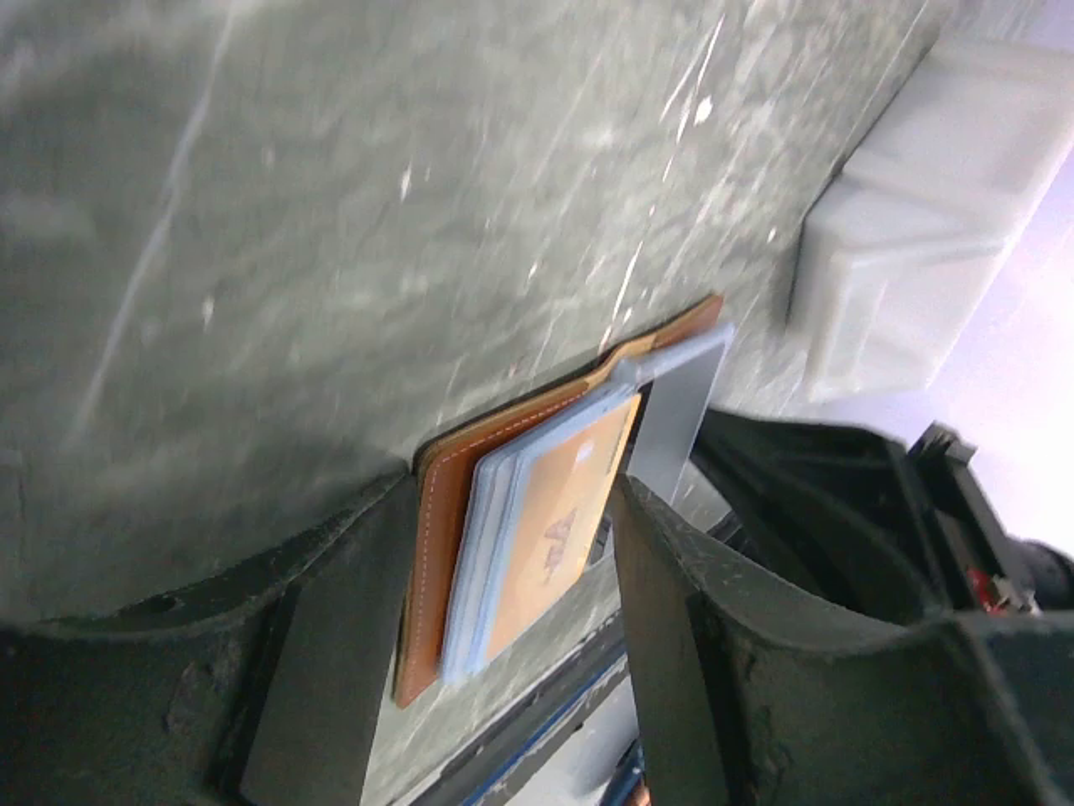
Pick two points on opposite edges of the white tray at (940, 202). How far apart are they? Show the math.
Real size ≈ 7.8 cm
Edges: (843, 168), (1000, 264)
Apparent size = √((1000 − 843)² + (264 − 168)²) = 184 px
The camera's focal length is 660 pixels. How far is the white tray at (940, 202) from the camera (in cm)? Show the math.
Distance = focal length × real size / apparent size = 660 × 7.8 / 184 = 28.0 cm
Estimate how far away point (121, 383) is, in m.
0.088
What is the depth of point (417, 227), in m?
0.116
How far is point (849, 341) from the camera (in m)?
0.321
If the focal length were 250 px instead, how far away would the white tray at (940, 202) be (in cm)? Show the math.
Distance = focal length × real size / apparent size = 250 × 7.8 / 184 = 10.6 cm
